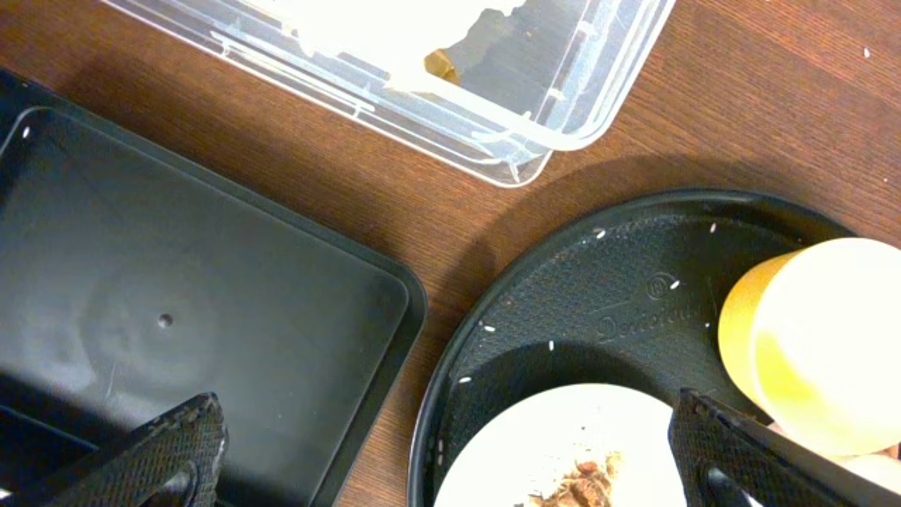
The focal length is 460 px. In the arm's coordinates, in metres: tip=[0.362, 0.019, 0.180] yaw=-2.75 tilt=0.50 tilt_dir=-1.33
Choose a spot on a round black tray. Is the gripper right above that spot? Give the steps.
Round black tray: pixel (563, 296)
Going straight down, the gripper lands at: (425, 322)
Offset right in the image ≈ 0.087 m
Offset up in the image ≈ 0.016 m
Image right, in the arm's axes = (cos(yaw), sin(yaw)) = (cos(-2.75), sin(-2.75)) = (-0.924, -0.382)
Image up, in the arm's axes = (-sin(yaw), cos(yaw)) = (0.382, -0.924)
Move = offset right * image right + offset up * image up = 0.087 * (-0.924, -0.382) + 0.016 * (0.382, -0.924) = (-0.074, -0.048) m
New position = tip + move = (0.362, 0.019) + (-0.074, -0.048) = (0.288, -0.029) m
Length of the move = sqrt((-0.074)^2 + (-0.048)^2) = 0.088 m
Lined up (within 0.02 m)? 0.088 >= 0.02, so no
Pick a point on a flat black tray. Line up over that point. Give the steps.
Flat black tray: pixel (169, 296)
Going straight down, the gripper lands at: (425, 322)
Offset right in the image ≈ -0.152 m
Offset up in the image ≈ 0.015 m
Image right, in the arm's axes = (cos(yaw), sin(yaw)) = (cos(-2.75), sin(-2.75)) = (-0.924, -0.382)
Image up, in the arm's axes = (-sin(yaw), cos(yaw)) = (0.382, -0.924)
Move = offset right * image right + offset up * image up = -0.152 * (-0.924, -0.382) + 0.015 * (0.382, -0.924) = (0.146, 0.044) m
New position = tip + move = (0.362, 0.019) + (0.146, 0.044) = (0.508, 0.063) m
Length of the move = sqrt(0.146^2 + 0.044^2) = 0.152 m
Lined up to begin with (within 0.02 m)? 0.152 >= 0.02, so no
